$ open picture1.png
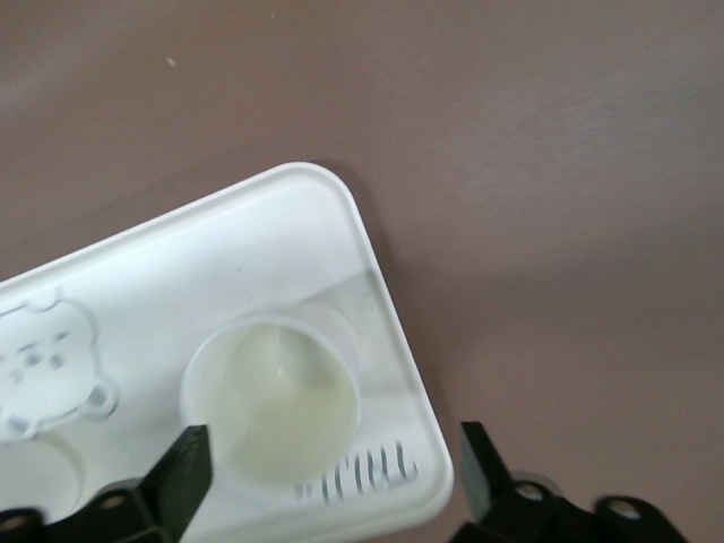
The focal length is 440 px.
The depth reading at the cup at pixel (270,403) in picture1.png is 25 centimeters.
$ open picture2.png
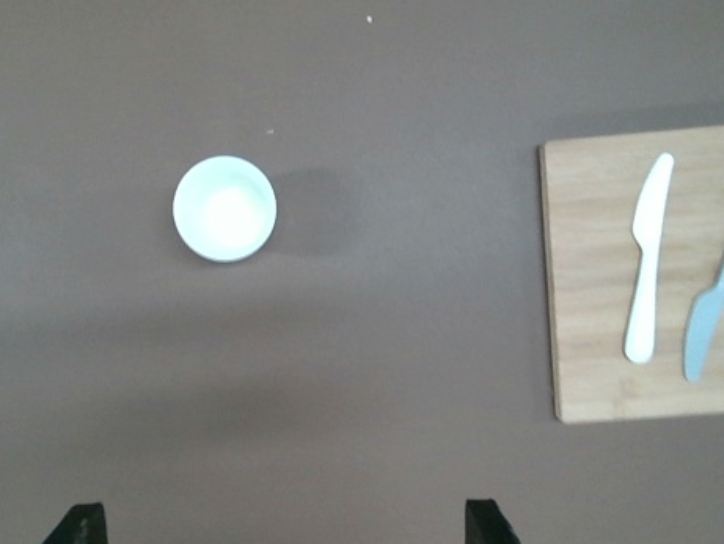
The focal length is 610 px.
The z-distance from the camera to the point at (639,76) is 53 centimeters.
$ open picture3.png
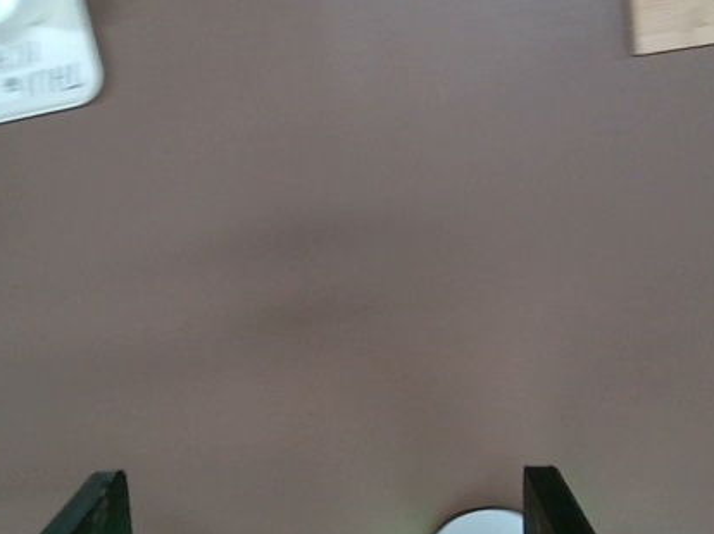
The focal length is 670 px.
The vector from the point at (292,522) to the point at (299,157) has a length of 43 centimeters.
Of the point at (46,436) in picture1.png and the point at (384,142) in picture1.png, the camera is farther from the point at (46,436) in picture1.png.
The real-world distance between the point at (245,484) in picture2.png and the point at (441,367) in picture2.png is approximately 20 centimeters.
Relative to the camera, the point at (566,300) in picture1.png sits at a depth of 24 centimeters.
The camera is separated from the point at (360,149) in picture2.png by 53 centimeters.
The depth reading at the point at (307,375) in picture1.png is 26 centimeters.
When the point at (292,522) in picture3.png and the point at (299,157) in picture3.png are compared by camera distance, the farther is the point at (292,522) in picture3.png.
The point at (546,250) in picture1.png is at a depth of 24 centimeters.
